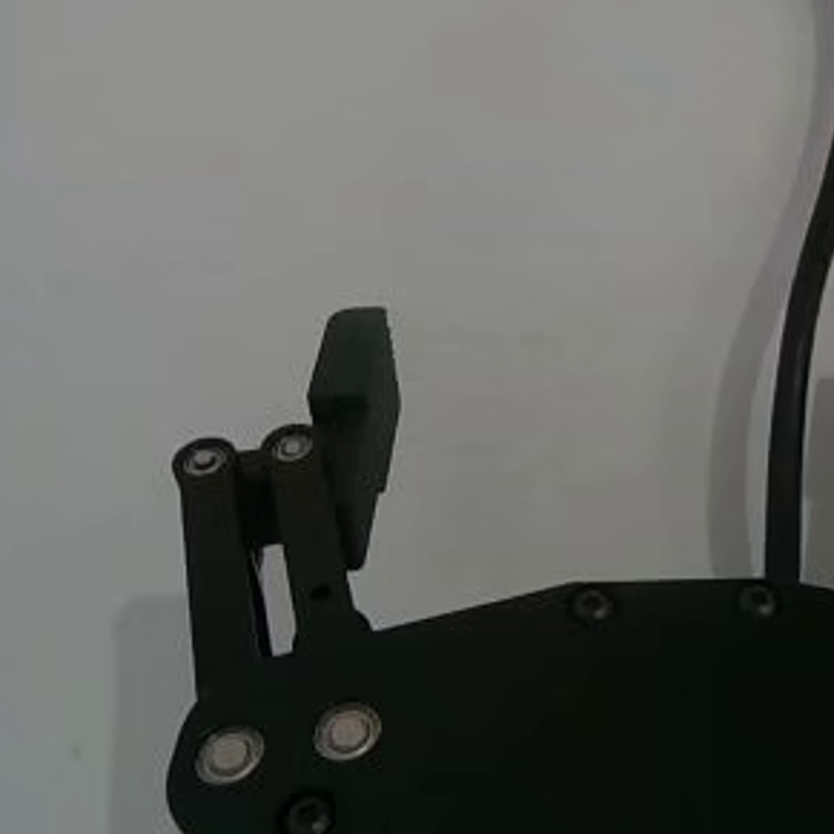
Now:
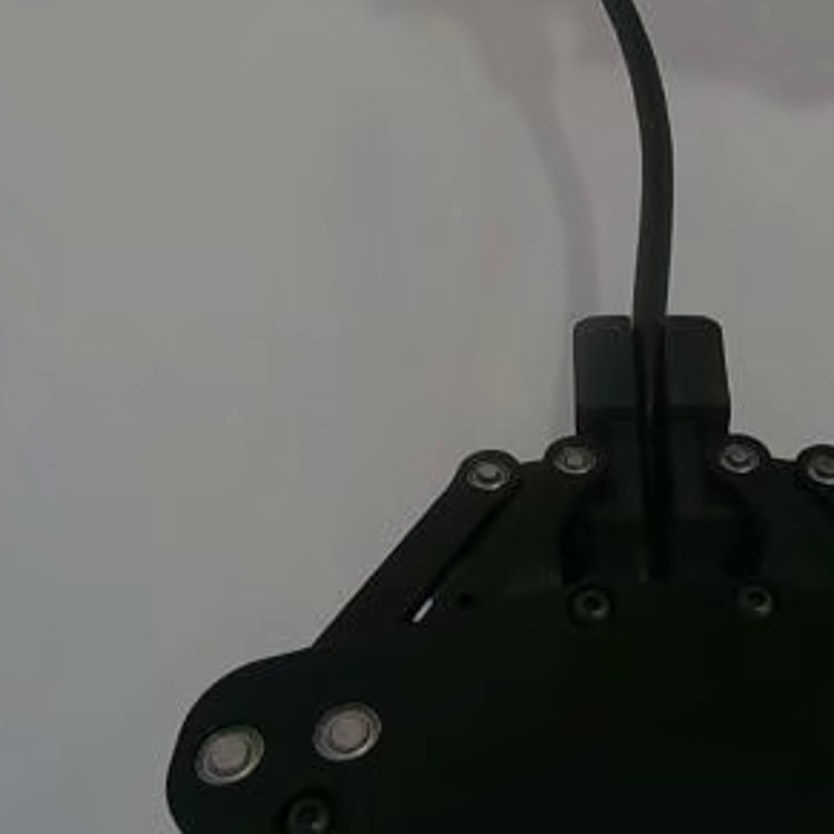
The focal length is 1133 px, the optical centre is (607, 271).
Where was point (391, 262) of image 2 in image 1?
[398, 119]
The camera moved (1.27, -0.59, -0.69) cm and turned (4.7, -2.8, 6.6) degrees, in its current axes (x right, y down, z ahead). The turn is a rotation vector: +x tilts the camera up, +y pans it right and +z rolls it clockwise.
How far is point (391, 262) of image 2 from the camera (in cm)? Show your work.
Same point in image 1: (398, 119)
Lens distortion: small
Corrected for the turn = (398, 119) rotated by (-4.7, 2.8, -6.6) degrees = (445, 235)
Shift in x = 445 - 391 = 54 px
Pixels from centre = 445 - 607 = -162 px
Depth = (focal length * move right - pixels from centre * move ahead) / shift = (1133 * 1.27 - (-162) * (-0.69)) / 54 = (1438.91 - 111.78) / 54 = 1327.13 / 54 = 24.6 cm
